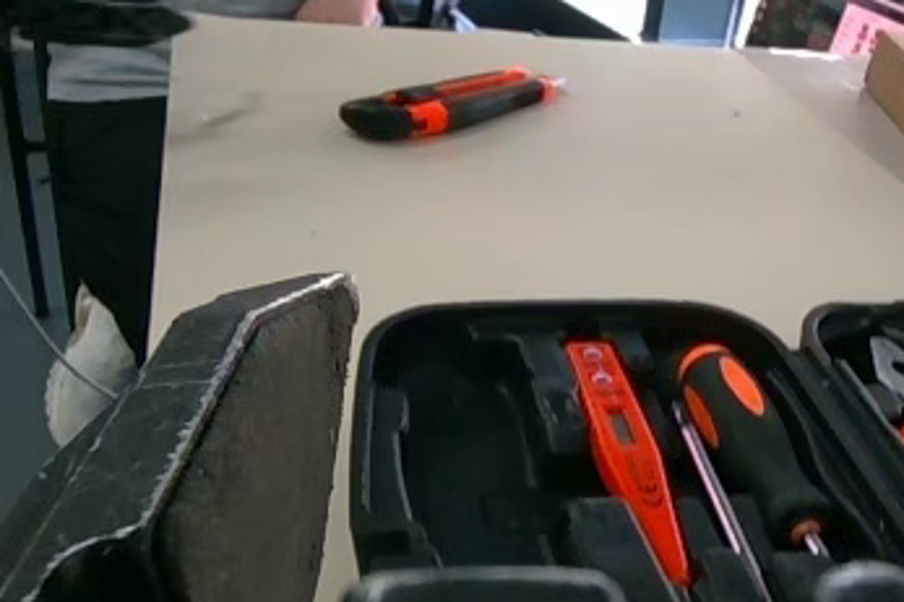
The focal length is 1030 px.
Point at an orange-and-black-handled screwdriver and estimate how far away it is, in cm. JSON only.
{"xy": [728, 402], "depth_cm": 31.6}
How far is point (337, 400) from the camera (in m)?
0.097
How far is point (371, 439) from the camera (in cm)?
28.6
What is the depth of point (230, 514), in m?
0.066
